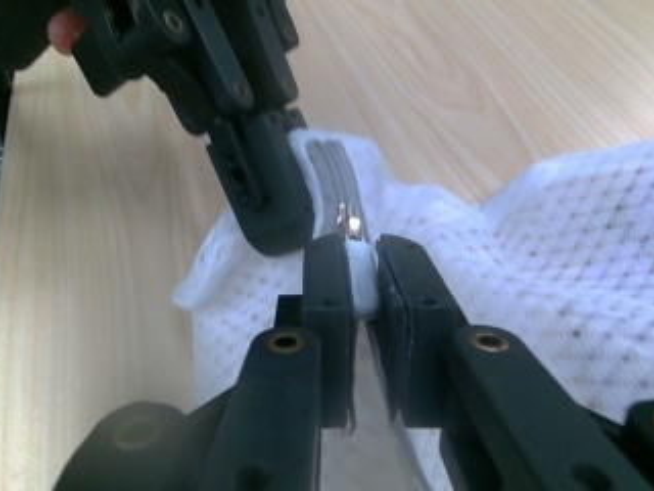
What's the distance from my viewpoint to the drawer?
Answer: This photo doesn't show any drawer.
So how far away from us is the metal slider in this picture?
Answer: 5.1 inches
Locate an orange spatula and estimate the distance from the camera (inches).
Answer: The camera can't see the orange spatula from here.
